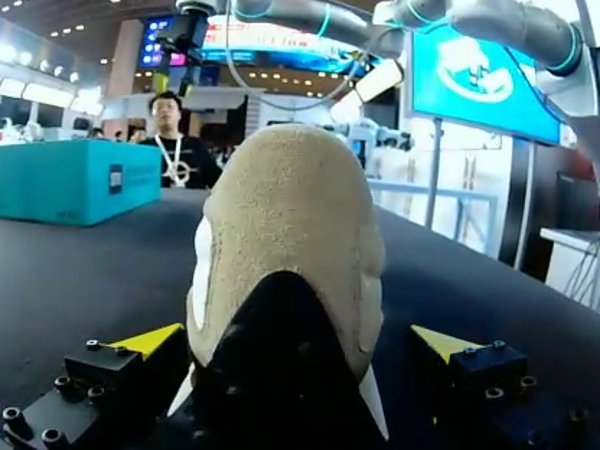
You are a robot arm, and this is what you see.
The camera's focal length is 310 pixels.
The spot at pixel (492, 72) is how far from the camera?
1. 132cm 2. 350cm 3. 570cm 4. 215cm
1. 132cm
Can you tell how far the spot at pixel (144, 268) is from the camera?
1. 28cm 2. 55cm
1. 28cm
I need the actual distance from the spot at pixel (313, 234) to the spot at pixel (486, 354), not the on-screen one.
1. 3cm 2. 2cm 3. 4cm 4. 6cm
4. 6cm
